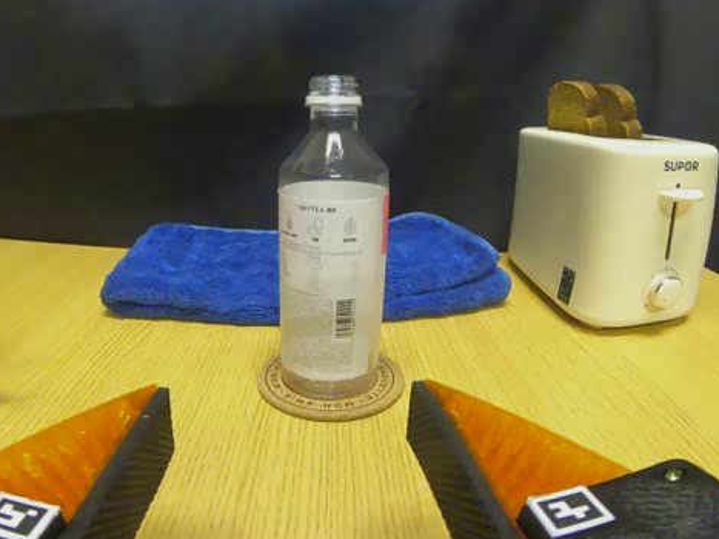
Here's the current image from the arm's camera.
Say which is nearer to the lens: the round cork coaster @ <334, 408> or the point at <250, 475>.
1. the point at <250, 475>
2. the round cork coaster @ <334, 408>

1. the point at <250, 475>

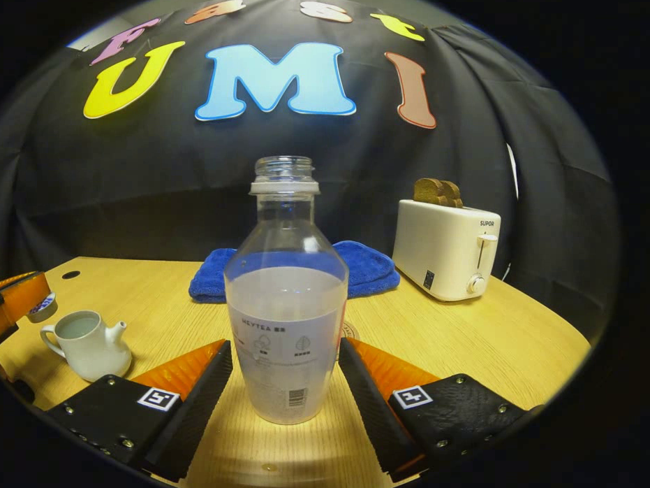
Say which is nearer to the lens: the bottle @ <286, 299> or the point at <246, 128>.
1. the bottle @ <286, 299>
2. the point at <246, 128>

1. the bottle @ <286, 299>

